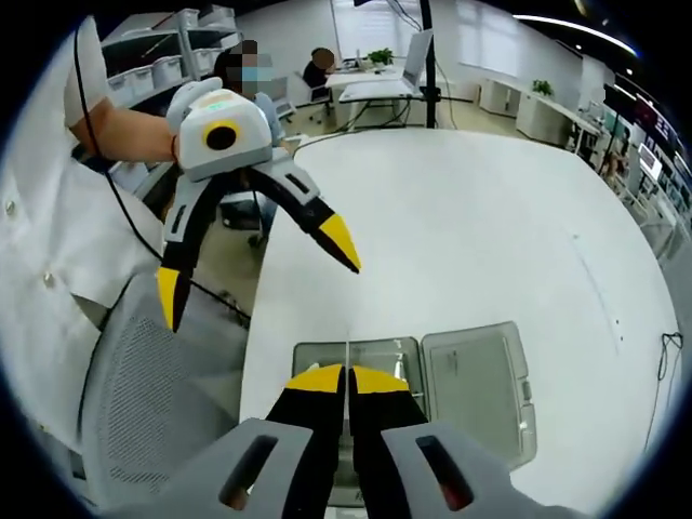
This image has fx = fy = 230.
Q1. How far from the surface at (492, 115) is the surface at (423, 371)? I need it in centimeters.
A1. approx. 473 cm

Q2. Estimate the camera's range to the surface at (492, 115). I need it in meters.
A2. approx. 2.90 m

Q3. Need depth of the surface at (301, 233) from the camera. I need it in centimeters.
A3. approx. 36 cm

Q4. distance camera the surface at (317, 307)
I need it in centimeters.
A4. approx. 28 cm

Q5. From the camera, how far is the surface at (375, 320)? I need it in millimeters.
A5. approx. 257 mm

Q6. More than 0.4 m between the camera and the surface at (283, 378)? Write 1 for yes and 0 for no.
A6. 0

